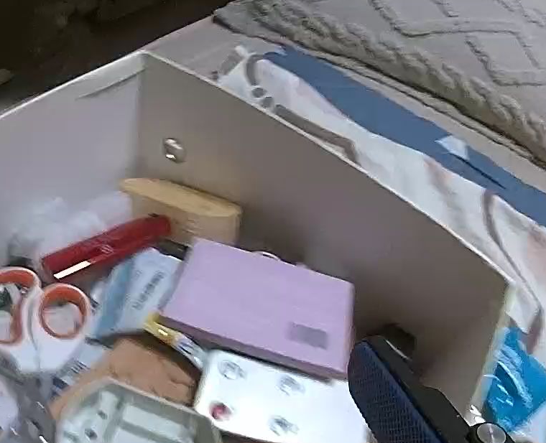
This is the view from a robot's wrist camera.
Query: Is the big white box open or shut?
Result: Open
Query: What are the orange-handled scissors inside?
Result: A white box
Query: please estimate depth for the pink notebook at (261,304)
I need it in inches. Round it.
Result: 9 inches.
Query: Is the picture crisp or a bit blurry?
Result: A bit blurry
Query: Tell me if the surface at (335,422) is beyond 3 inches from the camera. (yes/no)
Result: Yes.
